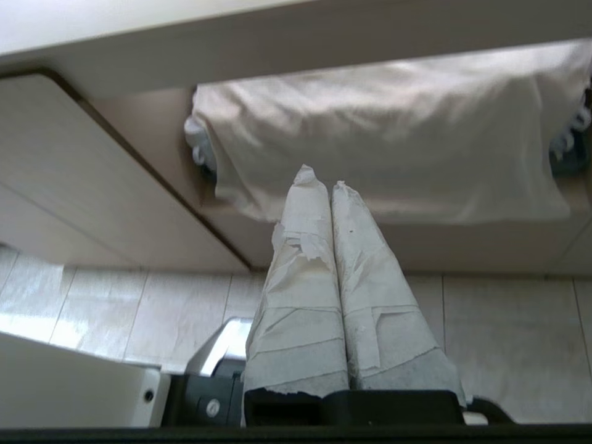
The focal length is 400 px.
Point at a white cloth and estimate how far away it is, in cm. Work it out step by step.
Position in the image: (430, 128)
Endpoints: (218, 168), (560, 129)
Span in the image = √((560 - 218)² + (168 - 129)²) = 344 px
Physical span ≈ 66.5 cm
Depth = focal length · physical span / span in the image = 400 · 66.5 / 344 = 77.3 cm
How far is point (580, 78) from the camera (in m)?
0.637
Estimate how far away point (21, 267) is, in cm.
159.3
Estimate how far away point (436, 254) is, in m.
0.996
